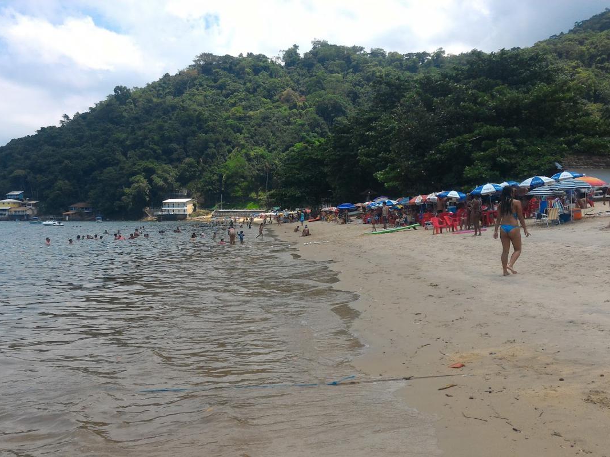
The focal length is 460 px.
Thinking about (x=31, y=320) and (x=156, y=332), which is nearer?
(x=156, y=332)

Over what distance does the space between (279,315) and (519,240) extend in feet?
15.1

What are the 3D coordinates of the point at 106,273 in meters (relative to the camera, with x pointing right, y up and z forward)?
(-7.31, -1.65, 16.98)

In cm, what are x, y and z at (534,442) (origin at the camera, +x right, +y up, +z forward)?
(151, -141, 303)

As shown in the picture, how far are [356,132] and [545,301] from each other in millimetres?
36810

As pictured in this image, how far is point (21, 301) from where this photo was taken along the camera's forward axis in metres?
11.3

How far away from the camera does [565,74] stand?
35232 millimetres

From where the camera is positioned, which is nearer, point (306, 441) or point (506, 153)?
point (306, 441)

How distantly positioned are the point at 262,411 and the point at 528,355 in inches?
105

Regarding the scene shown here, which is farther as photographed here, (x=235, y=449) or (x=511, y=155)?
(x=511, y=155)

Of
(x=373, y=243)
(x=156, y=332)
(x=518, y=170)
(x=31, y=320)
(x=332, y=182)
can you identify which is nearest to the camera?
(x=156, y=332)

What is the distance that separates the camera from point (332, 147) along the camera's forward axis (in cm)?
4625

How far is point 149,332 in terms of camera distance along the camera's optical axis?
301 inches

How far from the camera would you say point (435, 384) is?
4308 mm

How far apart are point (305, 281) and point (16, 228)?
76915 mm

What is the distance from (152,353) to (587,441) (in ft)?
17.4

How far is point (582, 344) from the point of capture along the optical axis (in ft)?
14.9

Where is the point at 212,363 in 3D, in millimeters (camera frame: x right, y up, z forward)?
(-1167, -1716, 5841)

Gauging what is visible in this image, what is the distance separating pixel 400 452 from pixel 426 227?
19953 mm

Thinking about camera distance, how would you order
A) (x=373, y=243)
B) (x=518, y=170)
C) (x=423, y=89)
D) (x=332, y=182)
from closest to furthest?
(x=373, y=243) < (x=518, y=170) < (x=423, y=89) < (x=332, y=182)

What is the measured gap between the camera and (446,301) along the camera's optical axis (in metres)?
7.43

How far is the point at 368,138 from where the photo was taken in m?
40.8

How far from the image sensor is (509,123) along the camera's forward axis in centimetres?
2793
